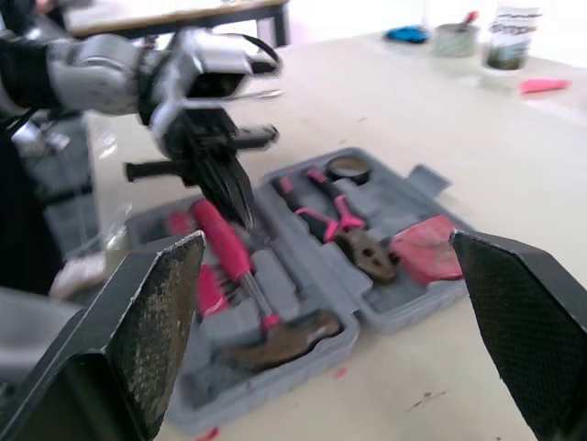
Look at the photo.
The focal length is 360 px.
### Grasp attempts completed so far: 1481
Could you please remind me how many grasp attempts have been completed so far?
1481 grasp attempts

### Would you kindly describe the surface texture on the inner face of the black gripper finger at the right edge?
It has a fine, grid-like texture.

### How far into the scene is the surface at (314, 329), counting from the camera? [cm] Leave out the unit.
22.2

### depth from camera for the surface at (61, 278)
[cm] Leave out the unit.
99.5

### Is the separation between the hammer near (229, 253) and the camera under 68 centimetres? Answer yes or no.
Yes

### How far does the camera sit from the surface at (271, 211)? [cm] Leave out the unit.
30.9

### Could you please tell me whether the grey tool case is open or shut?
It is open.

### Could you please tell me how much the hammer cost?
I'm afraid the photo can't show what the hammer cost.

